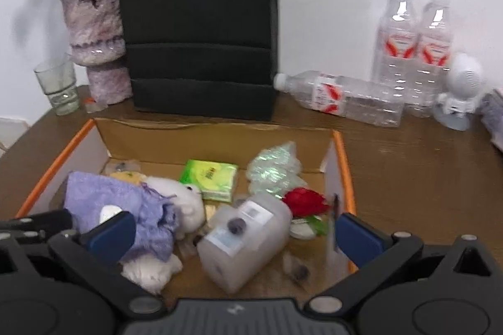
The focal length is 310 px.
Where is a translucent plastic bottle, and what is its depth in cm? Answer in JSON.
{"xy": [246, 239], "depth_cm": 24.8}
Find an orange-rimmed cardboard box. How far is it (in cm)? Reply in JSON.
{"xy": [339, 171], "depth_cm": 31.5}
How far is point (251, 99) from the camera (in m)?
0.497
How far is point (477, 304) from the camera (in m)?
0.044
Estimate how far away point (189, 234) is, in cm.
31.3
